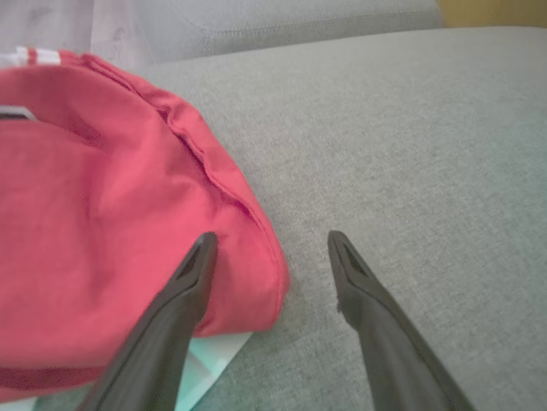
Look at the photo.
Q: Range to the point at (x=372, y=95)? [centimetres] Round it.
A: 22cm.
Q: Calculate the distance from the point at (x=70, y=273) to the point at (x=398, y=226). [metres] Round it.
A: 0.14m.
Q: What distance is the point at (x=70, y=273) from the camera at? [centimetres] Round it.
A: 9cm.
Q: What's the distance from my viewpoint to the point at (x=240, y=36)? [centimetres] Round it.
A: 43cm.
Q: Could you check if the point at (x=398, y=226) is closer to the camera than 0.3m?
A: Yes.
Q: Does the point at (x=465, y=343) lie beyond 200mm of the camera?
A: No.
